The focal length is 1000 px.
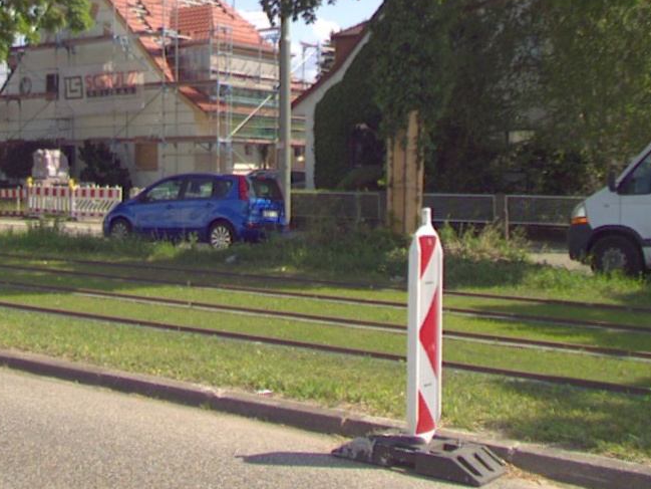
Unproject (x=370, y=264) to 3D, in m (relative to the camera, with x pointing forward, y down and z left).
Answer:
(15.14, 0.27, -0.62)

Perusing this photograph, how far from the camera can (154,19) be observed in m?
40.3

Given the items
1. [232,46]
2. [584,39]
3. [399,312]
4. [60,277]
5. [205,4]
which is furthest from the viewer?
[205,4]

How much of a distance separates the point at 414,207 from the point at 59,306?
723cm

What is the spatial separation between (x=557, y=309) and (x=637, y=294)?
5.38 feet

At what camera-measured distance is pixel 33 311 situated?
10.8m

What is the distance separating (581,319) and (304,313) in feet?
9.49

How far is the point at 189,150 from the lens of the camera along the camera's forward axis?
3688 cm

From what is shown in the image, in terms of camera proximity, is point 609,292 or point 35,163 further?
point 35,163

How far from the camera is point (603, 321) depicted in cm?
1113

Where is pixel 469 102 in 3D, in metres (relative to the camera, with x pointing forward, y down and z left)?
(24.51, -3.30, -3.37)

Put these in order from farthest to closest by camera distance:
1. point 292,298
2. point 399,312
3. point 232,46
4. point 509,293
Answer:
point 232,46 > point 509,293 > point 292,298 > point 399,312

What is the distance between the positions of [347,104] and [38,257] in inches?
659

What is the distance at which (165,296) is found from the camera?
12.4 m

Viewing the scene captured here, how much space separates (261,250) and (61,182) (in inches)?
805

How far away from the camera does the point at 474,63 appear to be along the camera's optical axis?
23.4 m

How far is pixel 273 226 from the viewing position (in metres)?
15.9

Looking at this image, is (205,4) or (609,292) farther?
(205,4)

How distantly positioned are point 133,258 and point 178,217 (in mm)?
2075

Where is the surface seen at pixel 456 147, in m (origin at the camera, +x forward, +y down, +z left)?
(26.47, -2.47, -3.29)

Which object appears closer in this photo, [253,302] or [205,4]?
[253,302]

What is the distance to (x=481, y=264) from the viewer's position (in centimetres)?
1480

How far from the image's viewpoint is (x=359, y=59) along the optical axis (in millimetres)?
32698
